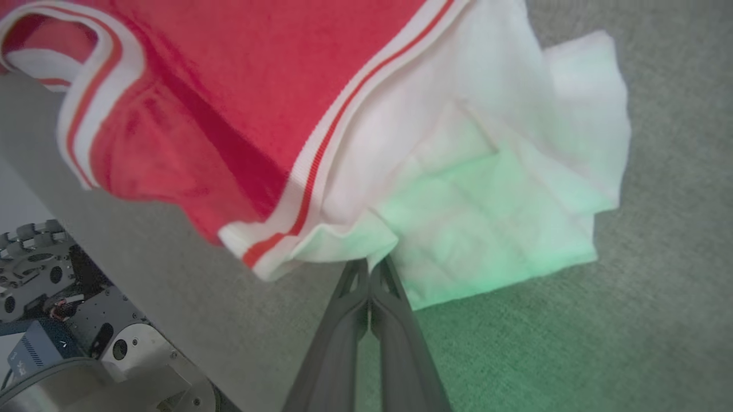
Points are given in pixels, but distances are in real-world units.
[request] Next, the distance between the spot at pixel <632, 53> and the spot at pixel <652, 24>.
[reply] Close to 1.1 centimetres.
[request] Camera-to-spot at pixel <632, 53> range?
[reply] Somewhere near 8.8 centimetres.
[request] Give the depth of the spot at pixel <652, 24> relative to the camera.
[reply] The depth is 8.6 centimetres.
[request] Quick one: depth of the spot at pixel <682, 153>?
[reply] Depth: 8.5 centimetres.
